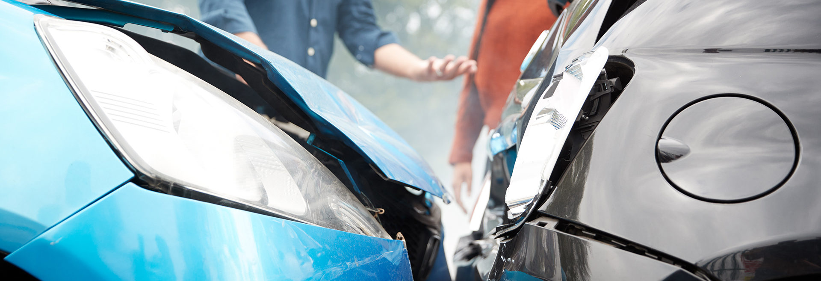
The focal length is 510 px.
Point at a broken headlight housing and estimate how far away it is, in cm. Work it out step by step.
Pixel: (195, 131)
Opposite edges: (35, 25), (388, 238)
Size in the image = √((388 − 35)² + (238 − 25)²) = 412 px
Physical size ≈ 55.0 cm
Depth = focal length × physical size ÷ size in the image = 510 × 55.0 ÷ 412 = 68.1 cm
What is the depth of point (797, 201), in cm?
59.6
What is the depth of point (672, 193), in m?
0.63
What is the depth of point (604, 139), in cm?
67.4
